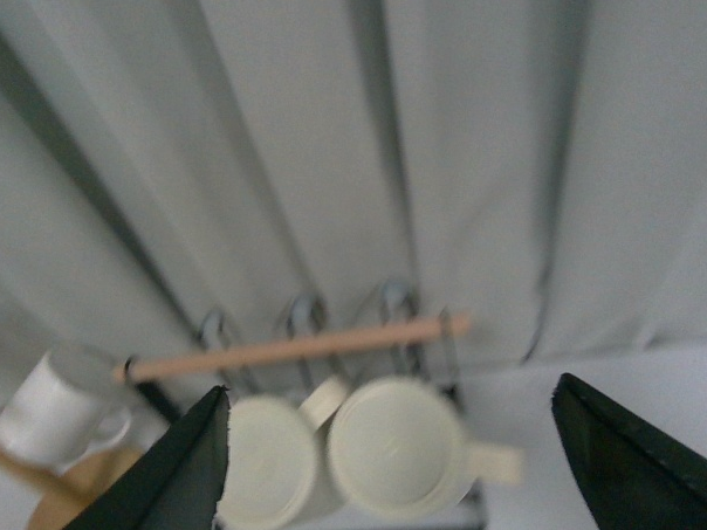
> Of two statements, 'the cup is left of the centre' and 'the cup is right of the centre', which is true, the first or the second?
the first
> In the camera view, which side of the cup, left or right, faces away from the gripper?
left
